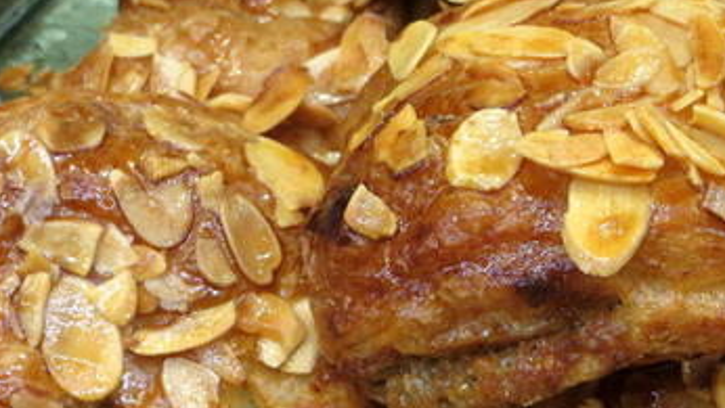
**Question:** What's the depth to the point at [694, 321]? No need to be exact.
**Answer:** 36 cm

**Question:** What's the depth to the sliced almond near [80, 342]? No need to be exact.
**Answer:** 38 cm

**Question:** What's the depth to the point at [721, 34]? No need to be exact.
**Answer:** 39 cm

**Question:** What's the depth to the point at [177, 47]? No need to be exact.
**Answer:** 46 cm

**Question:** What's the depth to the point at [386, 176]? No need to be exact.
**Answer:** 37 cm

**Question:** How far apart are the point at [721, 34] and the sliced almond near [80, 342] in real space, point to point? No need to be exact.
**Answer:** 13 cm

